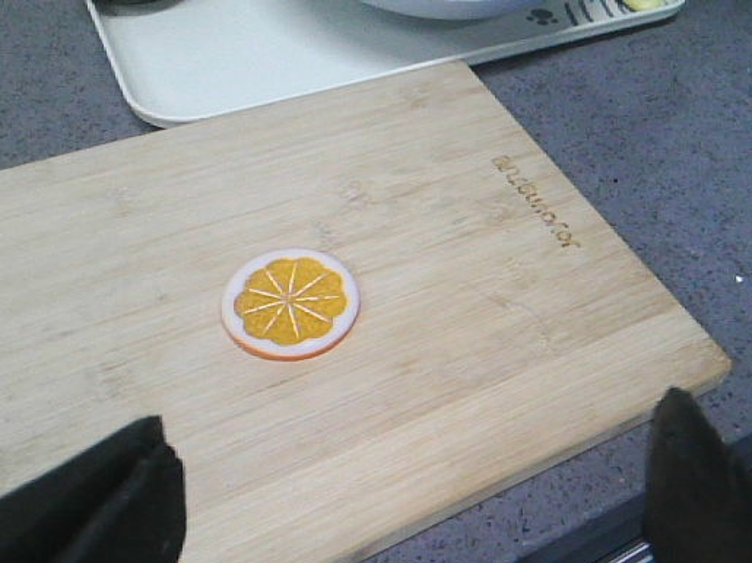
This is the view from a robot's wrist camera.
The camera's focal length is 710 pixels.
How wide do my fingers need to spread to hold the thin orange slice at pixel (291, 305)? 0.056 metres
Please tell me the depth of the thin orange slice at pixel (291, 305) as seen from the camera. 0.302 metres
